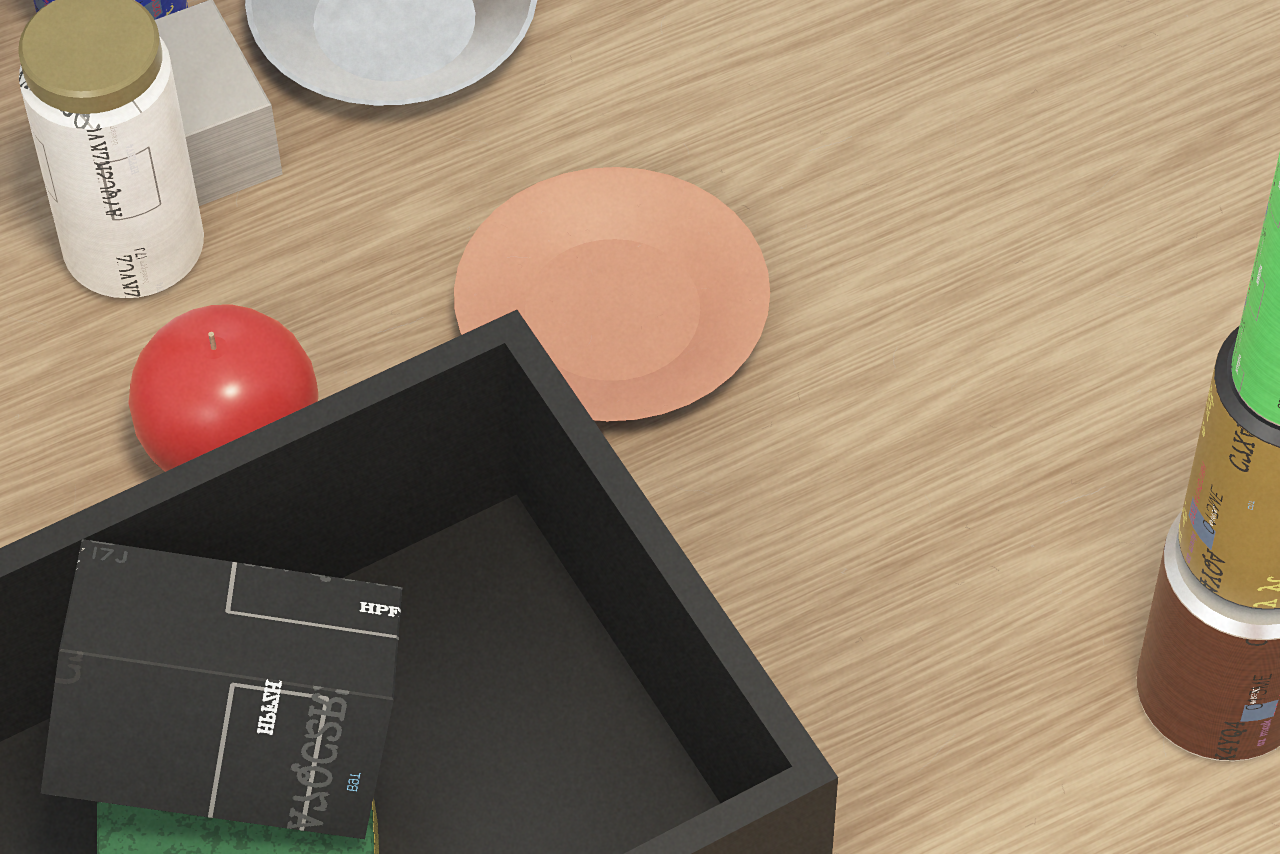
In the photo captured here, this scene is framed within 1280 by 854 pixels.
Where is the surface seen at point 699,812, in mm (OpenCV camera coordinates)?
(25, 163, 1425)

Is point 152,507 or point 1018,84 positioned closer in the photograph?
point 152,507

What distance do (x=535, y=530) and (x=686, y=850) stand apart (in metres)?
0.258

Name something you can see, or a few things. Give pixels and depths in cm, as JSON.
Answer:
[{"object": "box", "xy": [222, 690], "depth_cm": 131.3}, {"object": "block", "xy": [219, 104], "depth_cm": 158.1}]

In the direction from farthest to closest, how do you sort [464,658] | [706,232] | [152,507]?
[706,232]
[464,658]
[152,507]

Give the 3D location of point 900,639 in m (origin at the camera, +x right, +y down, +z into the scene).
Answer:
(0.114, 0.093, 1.475)

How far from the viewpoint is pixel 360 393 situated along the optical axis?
140.6cm

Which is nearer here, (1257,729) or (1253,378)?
(1253,378)

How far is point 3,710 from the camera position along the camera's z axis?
1.431m

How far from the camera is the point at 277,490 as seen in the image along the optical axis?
1414 mm

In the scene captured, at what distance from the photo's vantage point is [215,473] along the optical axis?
138.5 cm

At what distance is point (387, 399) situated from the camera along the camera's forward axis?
1.406 meters

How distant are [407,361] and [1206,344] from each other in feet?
1.280

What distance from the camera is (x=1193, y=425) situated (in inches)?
60.53

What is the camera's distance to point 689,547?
1503 mm

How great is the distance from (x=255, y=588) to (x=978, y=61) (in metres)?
0.509

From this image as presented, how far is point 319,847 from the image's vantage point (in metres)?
1.373

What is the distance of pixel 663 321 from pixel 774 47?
18.0cm
